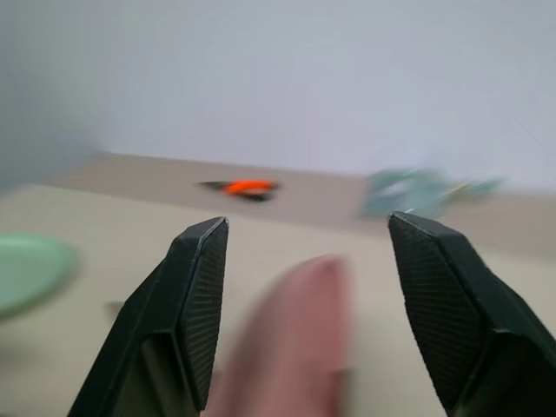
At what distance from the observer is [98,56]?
0.758 meters

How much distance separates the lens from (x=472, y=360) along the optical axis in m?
0.061

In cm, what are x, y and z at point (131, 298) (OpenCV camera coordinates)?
(-2.7, 1.7, 6.5)

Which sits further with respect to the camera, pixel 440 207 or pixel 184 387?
pixel 440 207

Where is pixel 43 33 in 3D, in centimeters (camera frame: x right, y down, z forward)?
(-52.8, -40.0, 77.7)

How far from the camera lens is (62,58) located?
0.787 meters

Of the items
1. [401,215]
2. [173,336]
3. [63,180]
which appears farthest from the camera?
[63,180]

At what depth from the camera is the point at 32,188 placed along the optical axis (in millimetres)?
726

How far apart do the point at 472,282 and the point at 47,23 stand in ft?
3.242

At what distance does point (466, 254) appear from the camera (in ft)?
0.228

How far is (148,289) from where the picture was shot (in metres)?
0.066

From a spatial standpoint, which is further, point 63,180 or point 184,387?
point 63,180

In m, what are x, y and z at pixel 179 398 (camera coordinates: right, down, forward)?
(-0.018, 0.037, 0.066)

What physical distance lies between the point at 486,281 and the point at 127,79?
0.840 metres

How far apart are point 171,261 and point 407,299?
60 mm

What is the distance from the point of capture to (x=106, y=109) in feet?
2.650

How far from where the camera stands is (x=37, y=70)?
0.822 m

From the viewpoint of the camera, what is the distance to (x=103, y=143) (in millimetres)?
855

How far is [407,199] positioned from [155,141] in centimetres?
57.2

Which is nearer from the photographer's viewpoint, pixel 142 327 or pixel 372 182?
pixel 142 327

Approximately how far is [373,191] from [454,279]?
1.766ft

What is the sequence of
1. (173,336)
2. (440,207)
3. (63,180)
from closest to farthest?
(173,336)
(440,207)
(63,180)
